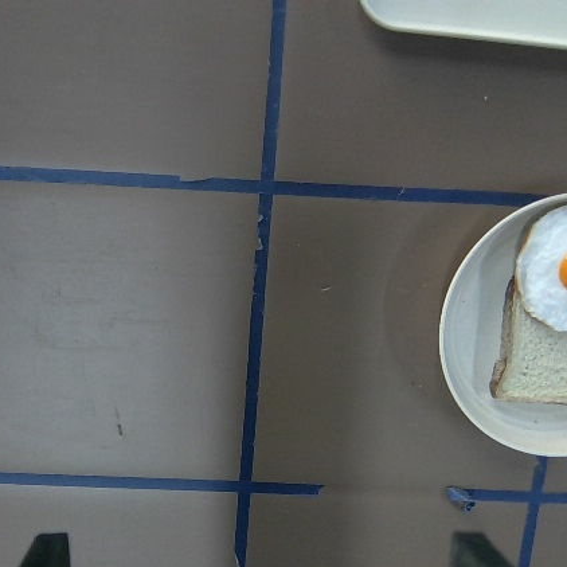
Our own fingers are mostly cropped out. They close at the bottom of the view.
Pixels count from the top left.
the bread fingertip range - 15.7 in
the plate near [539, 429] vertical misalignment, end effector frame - 2.4 in down
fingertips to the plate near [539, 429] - 16.5 in
